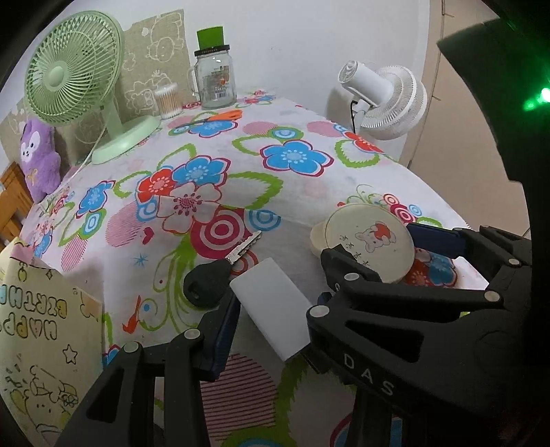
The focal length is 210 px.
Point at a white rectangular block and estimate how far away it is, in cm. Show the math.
Position in the image: (271, 309)
Edge pixels: (255, 324), (300, 291)
Size in the image = sqrt((300 - 255)^2 + (324 - 291)^2) = 56 px
Real size ≈ 2.5 cm
Distance from the camera = focal length * real size / size in the image = 210 * 2.5 / 56 = 9.4 cm
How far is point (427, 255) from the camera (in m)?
0.147
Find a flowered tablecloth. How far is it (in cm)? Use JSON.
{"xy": [292, 192], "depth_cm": 19.4}
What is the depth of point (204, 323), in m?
0.086
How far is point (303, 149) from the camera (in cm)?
24.4
